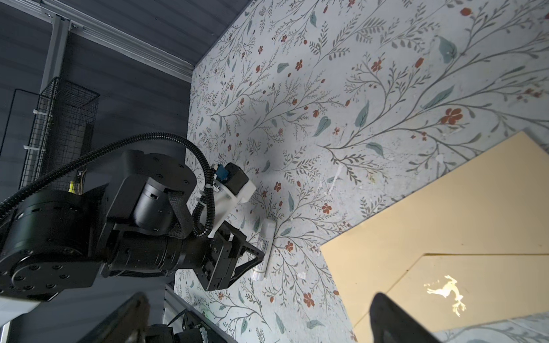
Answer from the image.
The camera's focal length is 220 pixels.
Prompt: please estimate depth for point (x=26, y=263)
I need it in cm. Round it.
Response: In camera coordinates, point (x=26, y=263) has a depth of 15 centimeters.

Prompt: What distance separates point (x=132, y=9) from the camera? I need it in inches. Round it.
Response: Looking through the camera, point (x=132, y=9) is about 24 inches away.

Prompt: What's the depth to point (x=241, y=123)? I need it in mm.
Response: Point (x=241, y=123) lies at roughly 512 millimeters from the camera.

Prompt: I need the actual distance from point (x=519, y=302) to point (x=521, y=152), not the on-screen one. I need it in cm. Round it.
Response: The Euclidean distance from point (x=519, y=302) to point (x=521, y=152) measures 11 centimeters.

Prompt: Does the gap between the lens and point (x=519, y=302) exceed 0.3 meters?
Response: no

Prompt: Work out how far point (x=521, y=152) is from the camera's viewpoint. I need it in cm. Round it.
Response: Point (x=521, y=152) has a depth from the camera of 19 centimeters.

